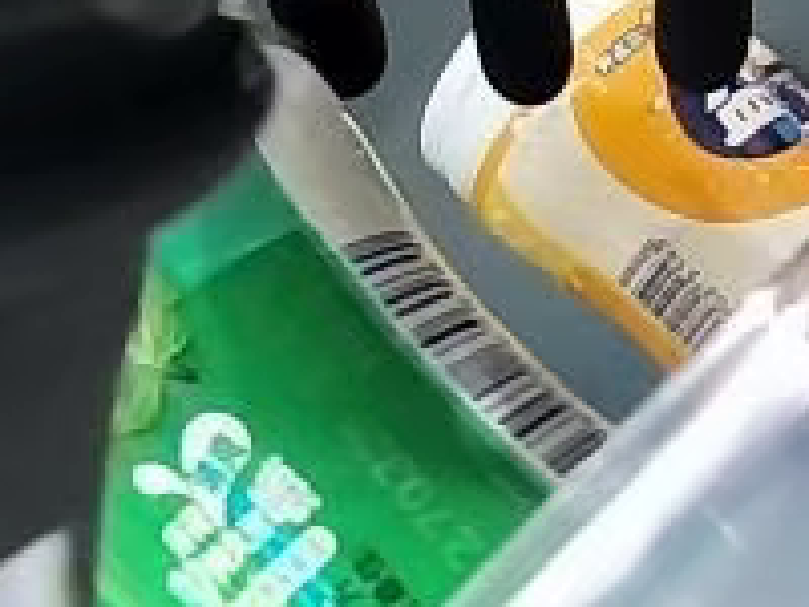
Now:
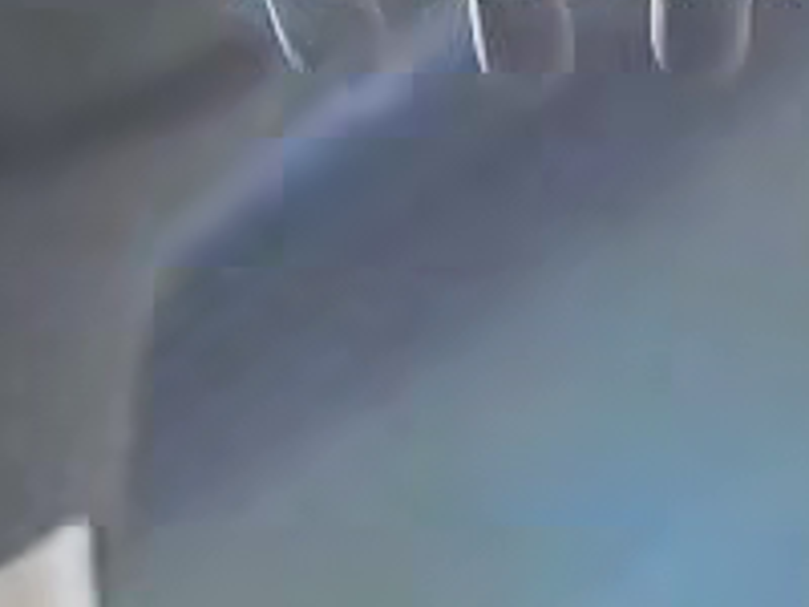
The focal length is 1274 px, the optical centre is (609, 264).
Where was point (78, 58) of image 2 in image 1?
on the gripper
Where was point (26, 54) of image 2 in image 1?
on the gripper
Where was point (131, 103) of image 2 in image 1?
on the gripper
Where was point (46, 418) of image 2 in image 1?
on the gripper
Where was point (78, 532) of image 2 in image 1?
on the gripper
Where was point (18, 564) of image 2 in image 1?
on the gripper
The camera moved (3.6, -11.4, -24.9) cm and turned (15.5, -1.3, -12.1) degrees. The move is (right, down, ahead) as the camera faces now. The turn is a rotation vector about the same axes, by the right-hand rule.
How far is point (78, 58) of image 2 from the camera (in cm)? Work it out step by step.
Same point in image 1: it moves with the camera, so can't triangulate
Estimated depth ~ 5.6 cm
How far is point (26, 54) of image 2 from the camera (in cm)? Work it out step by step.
Same point in image 1: it moves with the camera, so can't triangulate
Estimated depth ~ 5.4 cm
